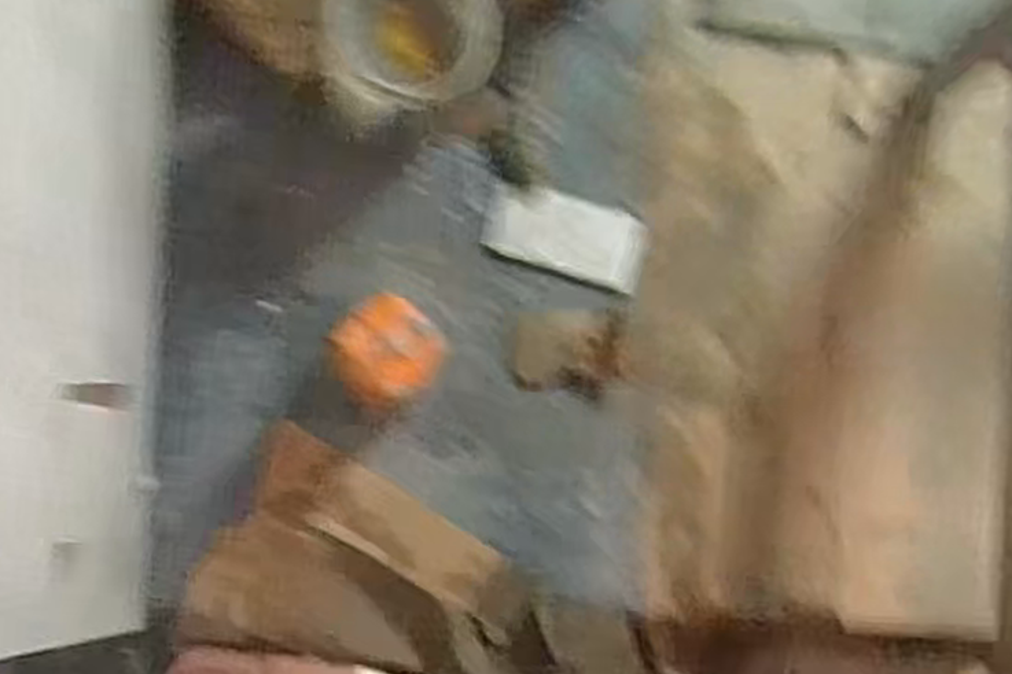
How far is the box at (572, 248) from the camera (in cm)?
142.2
